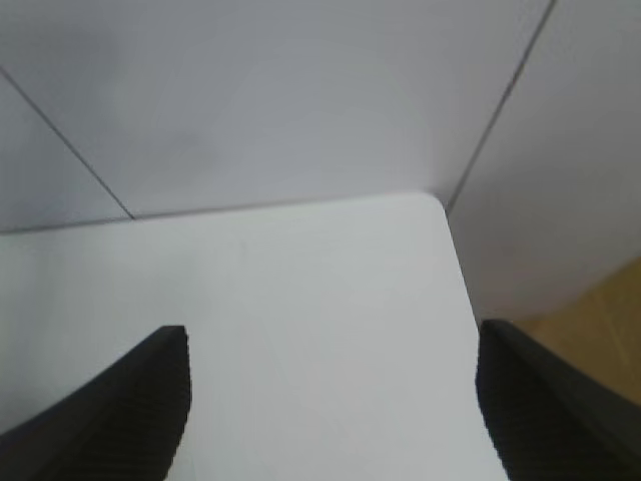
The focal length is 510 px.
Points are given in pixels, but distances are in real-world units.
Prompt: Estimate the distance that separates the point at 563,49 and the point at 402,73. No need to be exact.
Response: Best guess: 13 centimetres.

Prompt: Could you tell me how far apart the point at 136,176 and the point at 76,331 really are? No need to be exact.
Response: About 16 centimetres.

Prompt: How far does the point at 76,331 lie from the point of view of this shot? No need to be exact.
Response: Around 50 centimetres.

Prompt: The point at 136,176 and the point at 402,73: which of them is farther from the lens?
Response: The point at 136,176 is deeper.

